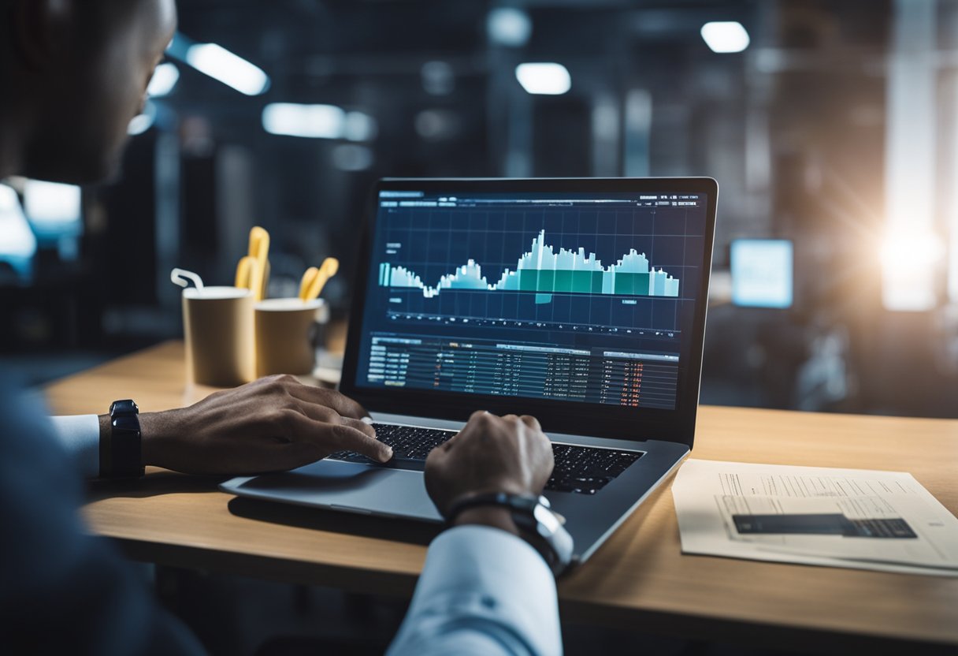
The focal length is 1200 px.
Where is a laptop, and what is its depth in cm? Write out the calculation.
Position in the image: (524, 338)
Opposite edges: (225, 484), (708, 258)
Apparent size = √((708 − 225)² + (484 − 258)²) = 533 px
Real size ≈ 44.1 cm
Distance from the camera = focal length × real size ÷ apparent size = 1200 × 44.1 ÷ 533 = 99.3 cm
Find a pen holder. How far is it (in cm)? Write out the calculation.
Position in the image: (218, 336)
Opposite edges: (213, 287), (224, 386)
Apparent size = √((224 − 213)² + (386 − 287)²) = 100 px
Real size ≈ 9.9 cm
Distance from the camera = focal length × real size ÷ apparent size = 1200 × 9.9 ÷ 100 = 118.8 cm
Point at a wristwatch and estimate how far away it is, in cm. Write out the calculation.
Position in the image: (528, 523)
Opposite edges: (471, 495), (572, 548)
Apparent size = √((572 − 471)² + (548 − 495)²) = 114 px
Real size ≈ 7.2 cm
Distance from the camera = focal length × real size ÷ apparent size = 1200 × 7.2 ÷ 114 = 75.8 cm
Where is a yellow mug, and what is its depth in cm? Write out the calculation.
Position in the image: (287, 335)
Opposite edges: (275, 373), (298, 298)
Apparent size = √((298 − 275)² + (373 − 298)²) = 78 px
Real size ≈ 7.7 cm
Distance from the camera = focal length × real size ÷ apparent size = 1200 × 7.7 ÷ 78 = 118.5 cm
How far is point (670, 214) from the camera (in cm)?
97.6
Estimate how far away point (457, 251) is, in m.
1.028
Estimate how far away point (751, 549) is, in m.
0.787
